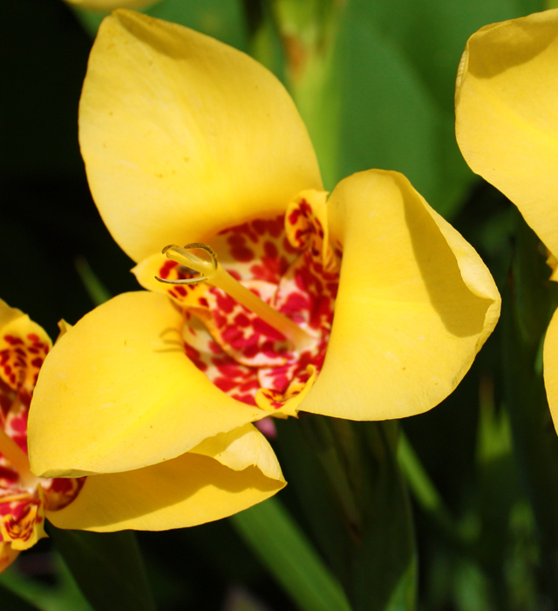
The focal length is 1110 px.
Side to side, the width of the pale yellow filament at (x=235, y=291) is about 4 mm.
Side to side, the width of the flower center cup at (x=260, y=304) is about 52 mm.
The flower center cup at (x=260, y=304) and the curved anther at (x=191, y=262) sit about 24 mm from each other.
